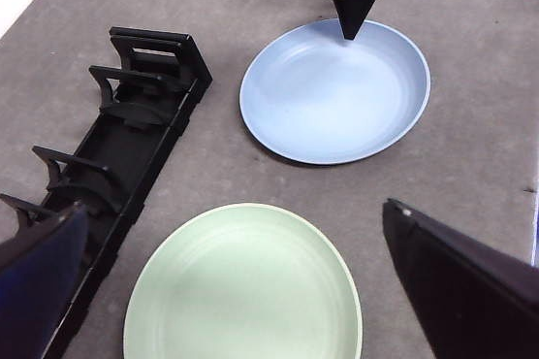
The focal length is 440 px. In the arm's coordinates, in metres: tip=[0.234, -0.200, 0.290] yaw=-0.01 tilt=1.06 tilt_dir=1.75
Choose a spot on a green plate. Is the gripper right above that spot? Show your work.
Green plate: pixel (246, 283)
Where the gripper would land: below the image
Error right in the image ≈ 0.007 m
Error up in the image ≈ -0.026 m, after correcting for the viewing angle (in raw pixels, the point is above the landing spot)
Image right, in the arm's axes = (cos(yaw), sin(yaw)) = (cos(-0.01), sin(-0.01)) = (1.000, -0.010)
Image up, in the arm's axes = (-sin(yaw), cos(yaw)) = (0.010, 1.000)
Move = error right * image right + error up * image up = 0.007 * (1.000, -0.010) + (-0.026) * (0.010, 1.000) = (0.007, -0.026) m
New position = tip + move = (0.234, -0.200) + (0.007, -0.026) = (0.241, -0.226) m
Distance to move = sqrt(0.007^2 + (-0.026)^2) = 0.027 m
Lined up (within 0.02 m)? 0.027 >= 0.02, so no
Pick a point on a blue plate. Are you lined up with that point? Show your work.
Blue plate: pixel (327, 99)
Where the gripper would land: below the image
Error right in the image ≈ 0.019 m
Error up in the image ≈ 0.268 m
Image right, in the arm's axes = (cos(yaw), sin(yaw)) = (cos(-0.01), sin(-0.01)) = (1.000, -0.010)
Image up, in the arm's axes = (-sin(yaw), cos(yaw)) = (0.010, 1.000)
Move = error right * image right + error up * image up = 0.019 * (1.000, -0.010) + 0.268 * (0.010, 1.000) = (0.022, 0.268) m
New position = tip + move = (0.234, -0.200) + (0.022, 0.268) = (0.256, 0.068) m
Distance to move = sqrt(0.022^2 + 0.268^2) = 0.269 m
Lined up (within 0.02 m)? 0.269 >= 0.02, so no
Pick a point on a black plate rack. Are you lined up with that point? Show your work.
Black plate rack: pixel (163, 78)
Where the gripper would land: below the image
Error right in the image ≈ -0.158 m
Error up in the image ≈ 0.303 m
Image right, in the arm's axes = (cos(yaw), sin(yaw)) = (cos(-0.01), sin(-0.01)) = (1.000, -0.010)
Image up, in the arm's axes = (-sin(yaw), cos(yaw)) = (0.010, 1.000)
Move = error right * image right + error up * image up = -0.158 * (1.000, -0.010) + 0.303 * (0.010, 1.000) = (-0.155, 0.305) m
New position = tip + move = (0.234, -0.200) + (-0.155, 0.305) = (0.079, 0.105) m
Distance to move = sqrt((-0.155)^2 + 0.305^2) = 0.342 m
Lined up (within 0.02 m)? 0.342 >= 0.02, so no
